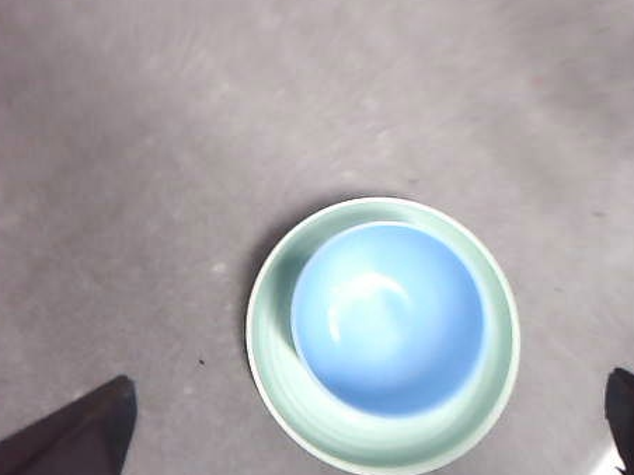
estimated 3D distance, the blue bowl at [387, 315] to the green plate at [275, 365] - 89 mm.
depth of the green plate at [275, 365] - 453 mm.
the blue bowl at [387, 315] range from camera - 472 mm.
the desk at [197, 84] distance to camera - 516 mm.
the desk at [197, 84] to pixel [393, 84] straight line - 161 mm.
